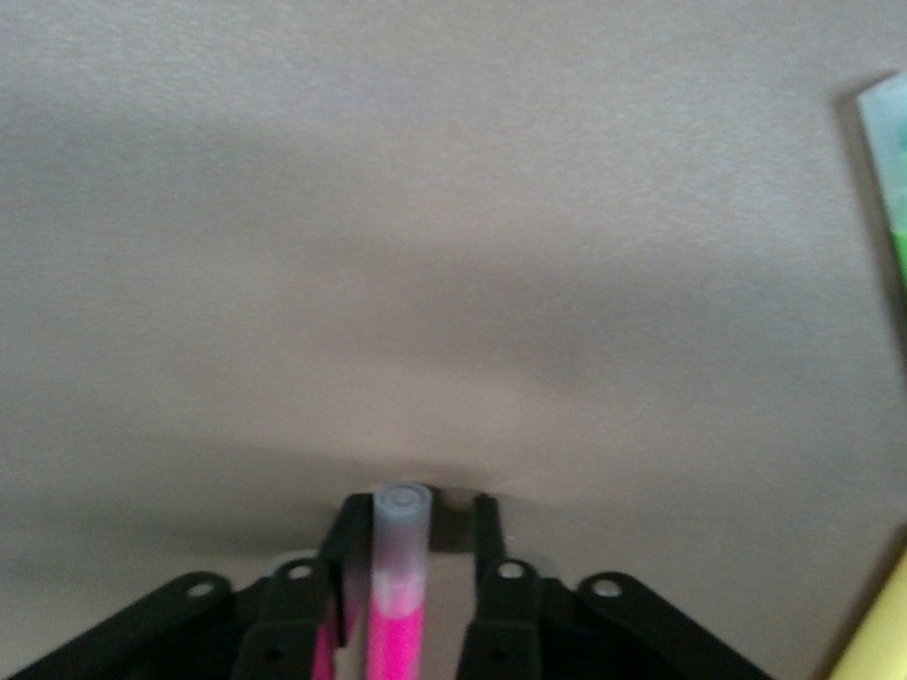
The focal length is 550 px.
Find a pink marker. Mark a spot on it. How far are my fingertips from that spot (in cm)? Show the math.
Where the fingertips would meet: at (423, 553), depth ≈ 16.4 cm
Pink marker: at (396, 594), depth ≈ 14.4 cm
Ahead = object depth − fingertip depth = 14.4 − 16.4 = -2.0 cm
Right of the fingertips ≈ -0.6 cm
Down from the fingertips ≈ 0.3 cm
Distance = √(ahead² + right² + down²) = √((-2.0)² + (-0.6)² + 0.3²) = 2.1 cm
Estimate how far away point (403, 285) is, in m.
0.136
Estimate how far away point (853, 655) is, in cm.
17.1
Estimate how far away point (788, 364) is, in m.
0.147
